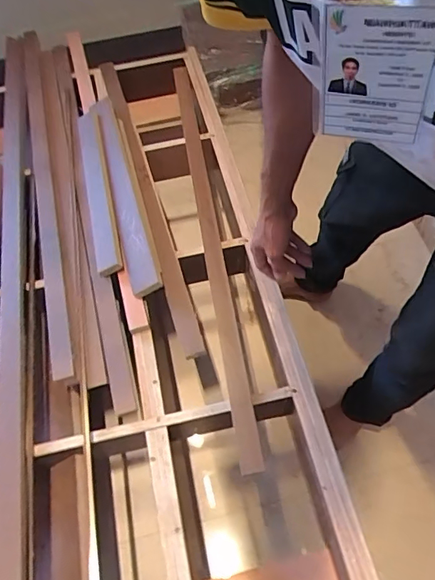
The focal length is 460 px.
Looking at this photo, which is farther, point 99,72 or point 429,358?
point 99,72

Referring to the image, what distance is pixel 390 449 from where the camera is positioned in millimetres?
1102

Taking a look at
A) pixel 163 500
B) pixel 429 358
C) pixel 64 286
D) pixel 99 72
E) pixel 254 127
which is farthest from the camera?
pixel 254 127

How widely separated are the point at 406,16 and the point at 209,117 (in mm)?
1075

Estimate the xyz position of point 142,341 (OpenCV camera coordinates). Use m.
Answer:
(-0.153, 0.106, 0.947)

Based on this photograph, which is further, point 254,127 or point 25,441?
point 254,127

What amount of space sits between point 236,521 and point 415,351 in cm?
61.2

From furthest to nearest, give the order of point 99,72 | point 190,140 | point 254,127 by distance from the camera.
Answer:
1. point 254,127
2. point 99,72
3. point 190,140

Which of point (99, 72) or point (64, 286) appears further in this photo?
point (99, 72)

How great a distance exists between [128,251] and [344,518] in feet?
2.144

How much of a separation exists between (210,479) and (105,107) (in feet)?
3.252

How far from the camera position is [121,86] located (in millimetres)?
1302

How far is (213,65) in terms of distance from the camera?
62.38 inches

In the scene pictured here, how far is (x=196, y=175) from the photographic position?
1134 millimetres

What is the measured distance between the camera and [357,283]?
133.5 centimetres

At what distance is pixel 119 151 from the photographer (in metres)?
1.148

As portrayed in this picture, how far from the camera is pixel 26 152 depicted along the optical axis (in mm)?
1206

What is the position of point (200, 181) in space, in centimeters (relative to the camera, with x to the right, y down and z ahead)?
(-4.2, -26.2, 111.5)

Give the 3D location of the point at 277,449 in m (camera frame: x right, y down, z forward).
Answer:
(0.144, 0.388, 1.121)

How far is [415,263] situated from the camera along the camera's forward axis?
1.317 metres

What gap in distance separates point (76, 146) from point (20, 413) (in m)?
0.683

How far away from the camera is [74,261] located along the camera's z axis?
1020 mm

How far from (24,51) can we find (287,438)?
1.346 m
